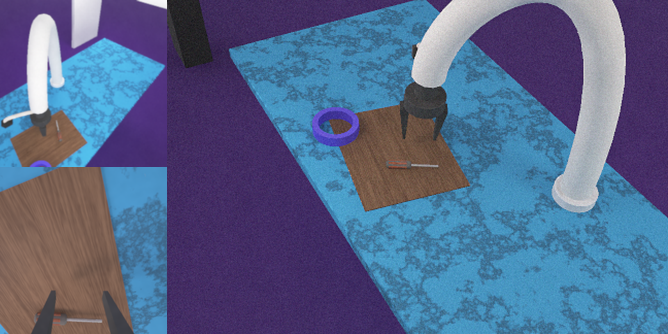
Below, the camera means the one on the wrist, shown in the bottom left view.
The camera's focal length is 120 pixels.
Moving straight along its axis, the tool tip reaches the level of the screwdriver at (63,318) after 1 centimeter.
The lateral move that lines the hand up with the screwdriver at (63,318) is 2 centimeters left.
